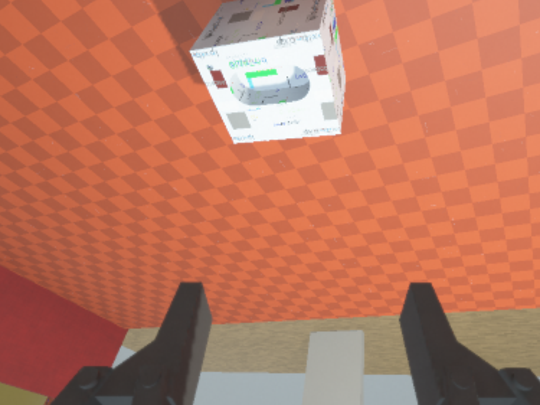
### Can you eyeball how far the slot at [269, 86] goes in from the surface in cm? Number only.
2.0

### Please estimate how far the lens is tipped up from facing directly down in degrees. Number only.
53

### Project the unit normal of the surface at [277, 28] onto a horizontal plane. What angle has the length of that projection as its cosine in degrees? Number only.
0

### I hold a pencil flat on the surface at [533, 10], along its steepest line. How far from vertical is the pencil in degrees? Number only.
90

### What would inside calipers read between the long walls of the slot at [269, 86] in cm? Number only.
3.1

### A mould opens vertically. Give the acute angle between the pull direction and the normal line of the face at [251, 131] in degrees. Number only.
0

